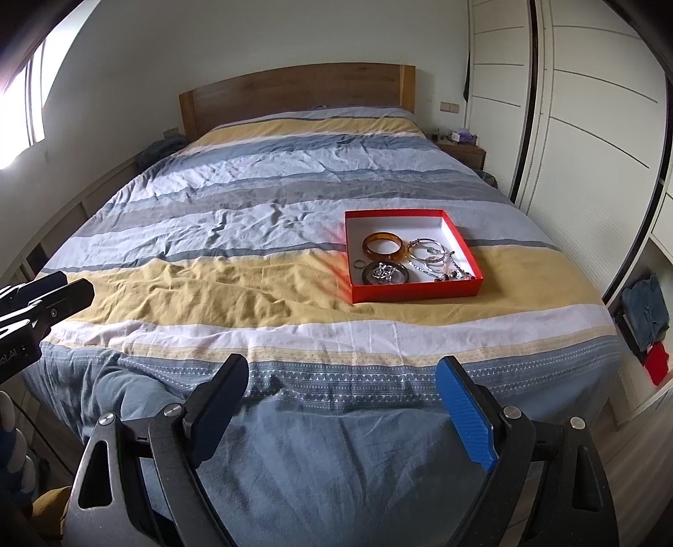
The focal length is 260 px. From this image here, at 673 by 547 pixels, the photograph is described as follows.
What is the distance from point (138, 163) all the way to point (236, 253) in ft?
6.657

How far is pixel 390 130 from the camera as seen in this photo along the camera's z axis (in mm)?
1329

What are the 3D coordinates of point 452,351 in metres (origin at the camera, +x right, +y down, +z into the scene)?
(0.136, 0.080, 0.295)

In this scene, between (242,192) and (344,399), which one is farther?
(242,192)

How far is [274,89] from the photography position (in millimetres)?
1466

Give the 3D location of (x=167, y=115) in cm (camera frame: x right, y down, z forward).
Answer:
(-148.6, -144.6, 145.1)

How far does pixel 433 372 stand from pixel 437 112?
217.3 centimetres

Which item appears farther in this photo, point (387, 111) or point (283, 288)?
point (387, 111)

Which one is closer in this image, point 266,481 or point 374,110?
point 266,481

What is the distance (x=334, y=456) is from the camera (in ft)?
0.696

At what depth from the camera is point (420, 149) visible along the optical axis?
3.387 ft

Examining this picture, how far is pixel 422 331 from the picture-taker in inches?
12.53

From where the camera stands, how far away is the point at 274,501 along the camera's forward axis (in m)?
0.172

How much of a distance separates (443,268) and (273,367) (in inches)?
12.31

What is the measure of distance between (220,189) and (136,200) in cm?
47.8

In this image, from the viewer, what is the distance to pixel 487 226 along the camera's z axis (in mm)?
510

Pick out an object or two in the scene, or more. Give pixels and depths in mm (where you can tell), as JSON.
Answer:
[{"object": "amber bangle", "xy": [384, 246]}, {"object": "dark bangle", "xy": [385, 274]}, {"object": "striped bed", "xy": [210, 253], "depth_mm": 467}, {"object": "shallow red box", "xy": [417, 291], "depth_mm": 357}]

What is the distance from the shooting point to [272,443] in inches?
8.74
